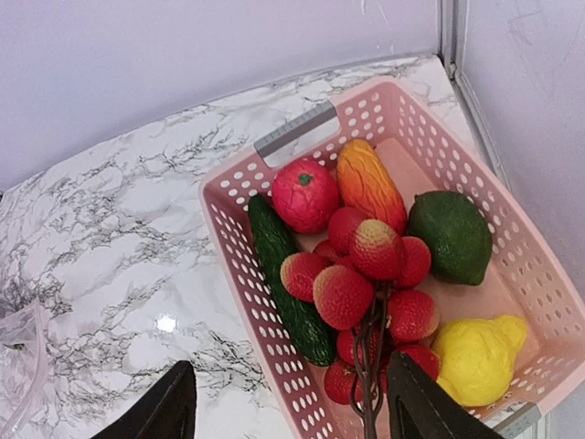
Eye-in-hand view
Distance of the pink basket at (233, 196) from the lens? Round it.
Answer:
roughly 30 cm
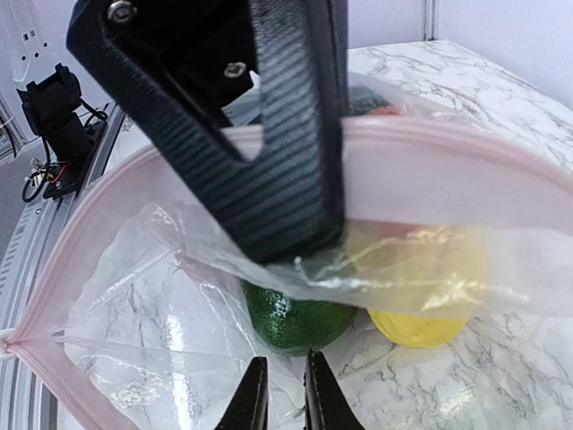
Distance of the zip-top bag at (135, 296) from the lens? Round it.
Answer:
roughly 22 cm
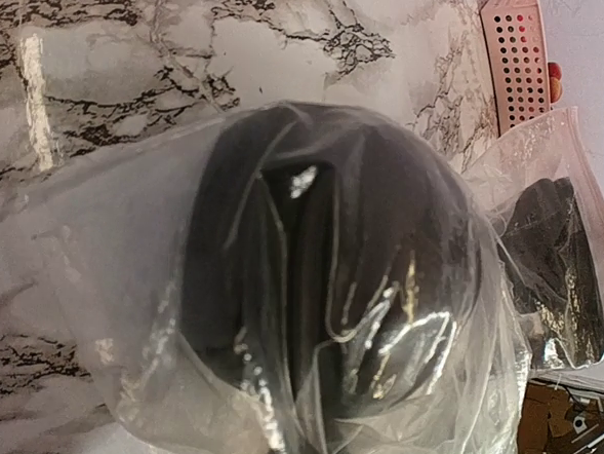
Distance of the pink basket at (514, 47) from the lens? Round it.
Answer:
roughly 36 cm
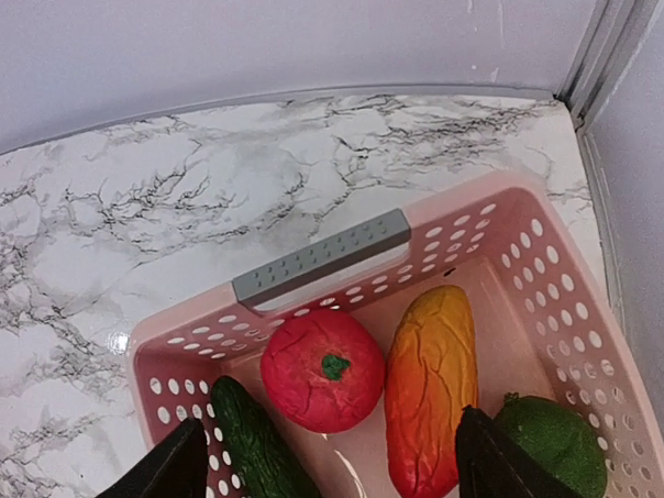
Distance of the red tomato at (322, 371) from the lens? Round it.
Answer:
roughly 16 cm
